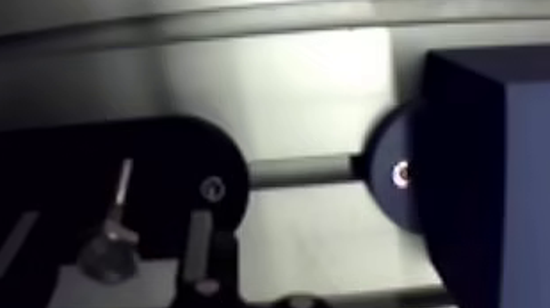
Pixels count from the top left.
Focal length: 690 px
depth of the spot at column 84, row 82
8.3 inches
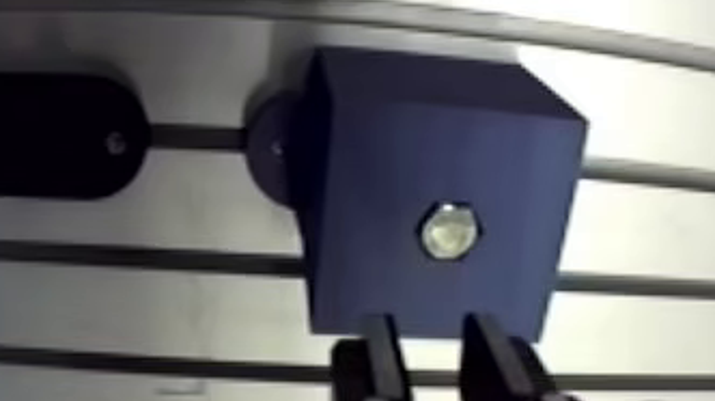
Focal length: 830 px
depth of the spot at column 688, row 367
14.1 inches
